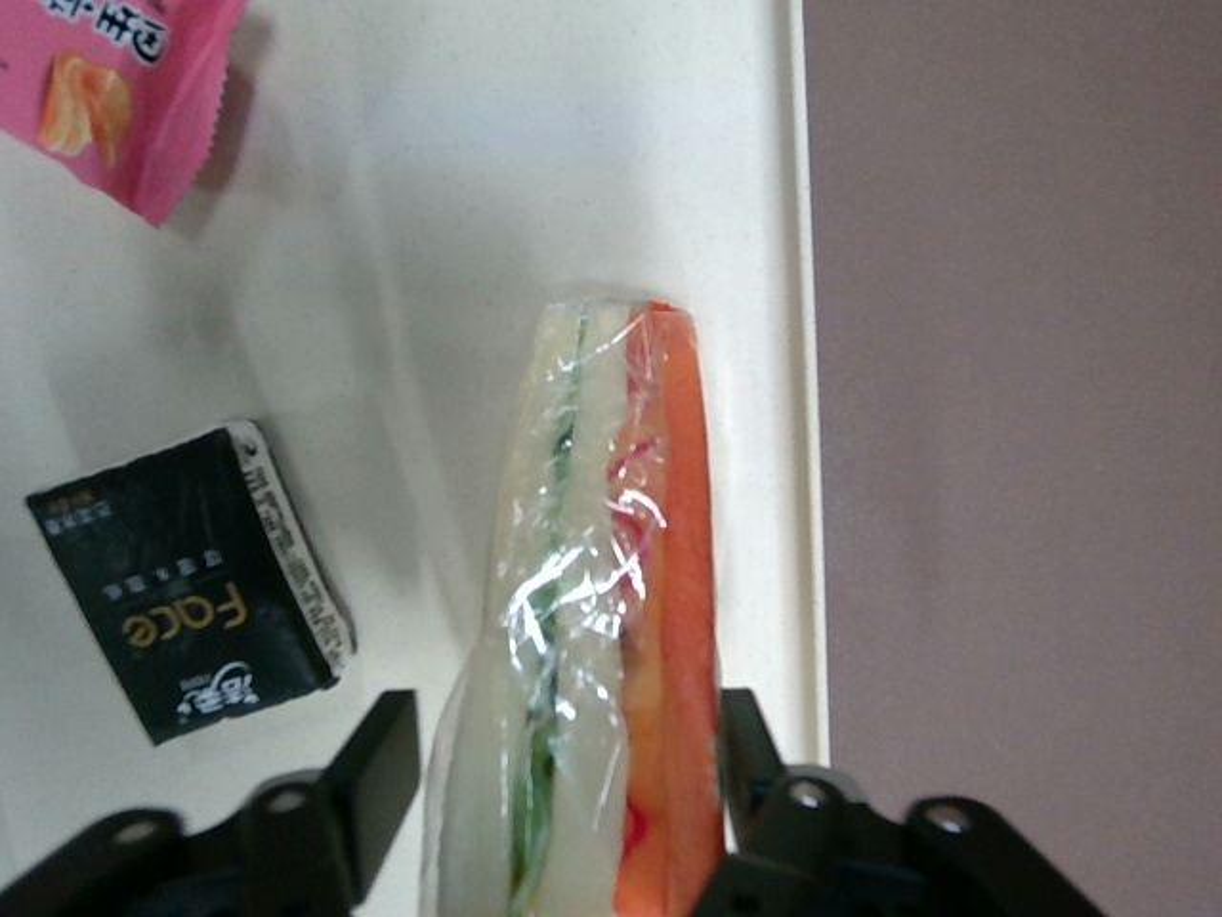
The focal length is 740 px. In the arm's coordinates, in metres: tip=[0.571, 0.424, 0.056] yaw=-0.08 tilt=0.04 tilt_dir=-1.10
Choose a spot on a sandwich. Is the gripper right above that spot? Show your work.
Sandwich: at (592, 633)
Where the gripper would land: (573, 712)
Error right in the image ~ 0.005 m
Error up in the image ~ 0.022 m
Image right, in the arm's axes = (cos(yaw), sin(yaw)) = (cos(-0.08), sin(-0.08)) = (0.997, -0.080)
Image up, in the arm's axes = (-sin(yaw), cos(yaw)) = (0.080, 0.997)
Move = error right * image right + error up * image up = 0.005 * (0.997, -0.080) + 0.022 * (0.080, 0.997) = (0.007, 0.022) m
Goal = tip + move = (0.571, 0.424) + (0.007, 0.022) = (0.578, 0.446) m
Length of the move = sqrt(0.007**2 + 0.022**2) = 0.023 m
Lined up (within 0.02 m)? 0.023 >= 0.02, so no
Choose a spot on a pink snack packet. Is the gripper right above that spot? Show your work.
Pink snack packet: at (136, 75)
Where the gripper would land: (573, 712)
Error right in the image ~ -0.092 m
Error up in the image ~ 0.135 m
Image right, in the arm's axes = (cos(yaw), sin(yaw)) = (cos(-0.08), sin(-0.08)) = (0.997, -0.080)
Image up, in the arm's axes = (-sin(yaw), cos(yaw)) = (0.080, 0.997)
Move = error right * image right + error up * image up = -0.092 * (0.997, -0.080) + 0.135 * (0.080, 0.997) = (-0.081, 0.142) m
Goal = tip + move = (0.571, 0.424) + (-0.081, 0.142) = (0.490, 0.566) m
Length of the move = sqrt((-0.081)**2 + 0.142**2) = 0.163 m
Lined up (within 0.02 m)? 0.163 >= 0.02, so no
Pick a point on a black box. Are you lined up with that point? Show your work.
Black box: at (191, 608)
Where the gripper would land: (573, 712)
Error right in the image ~ -0.096 m
Error up in the image ~ 0.012 m
Image right, in the arm's axes = (cos(yaw), sin(yaw)) = (cos(-0.08), sin(-0.08)) = (0.997, -0.080)
Image up, in the arm's axes = (-sin(yaw), cos(yaw)) = (0.080, 0.997)
Move = error right * image right + error up * image up = -0.096 * (0.997, -0.080) + 0.012 * (0.080, 0.997) = (-0.095, 0.020) m
Goal = tip + move = (0.571, 0.424) + (-0.095, 0.020) = (0.476, 0.444) m
Length of the move = sqrt((-0.095)**2 + 0.020**2) = 0.097 m
Lined up (within 0.02 m)? 0.097 >= 0.02, so no
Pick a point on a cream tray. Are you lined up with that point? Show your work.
Cream tray: at (438, 287)
Where the gripper would land: (573, 712)
Error right in the image ~ -0.036 m
Error up in the image ~ 0.091 m
Image right, in the arm's axes = (cos(yaw), sin(yaw)) = (cos(-0.08), sin(-0.08)) = (0.997, -0.080)
Image up, in the arm's axes = (-sin(yaw), cos(yaw)) = (0.080, 0.997)
Move = error right * image right + error up * image up = -0.036 * (0.997, -0.080) + 0.091 * (0.080, 0.997) = (-0.029, 0.094) m
Goal = tip + move = (0.571, 0.424) + (-0.029, 0.094) = (0.542, 0.518) m
Length of the move = sqrt((-0.029)**2 + 0.094**2) = 0.098 m
Lined up (within 0.02 m)? 0.098 >= 0.02, so no
